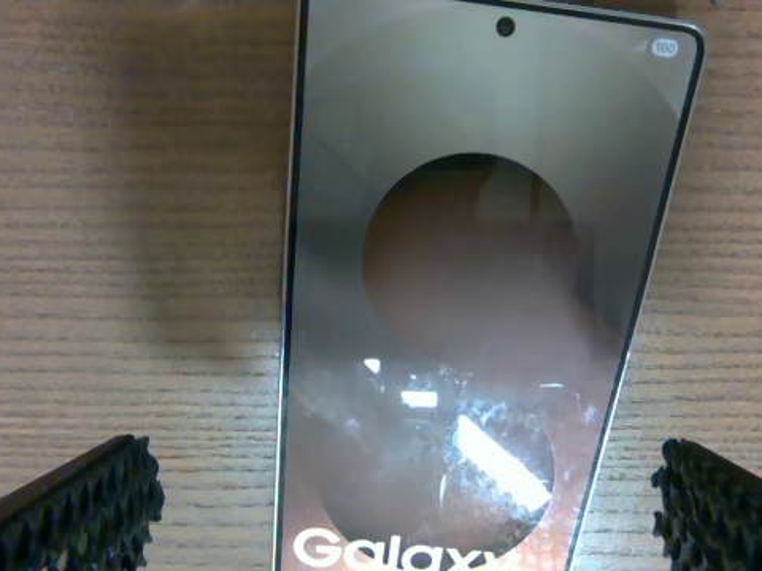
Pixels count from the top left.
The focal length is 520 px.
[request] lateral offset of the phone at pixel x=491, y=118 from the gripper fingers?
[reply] In the left-right direction, the phone is displaced from the claw by 15 mm to the right.
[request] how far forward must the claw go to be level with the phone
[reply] Along the tool axis, the phone sits beyond the tool tip by 33 mm.
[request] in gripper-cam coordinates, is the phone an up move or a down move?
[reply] Pointing the TCP at the phone means moving it in the image up.
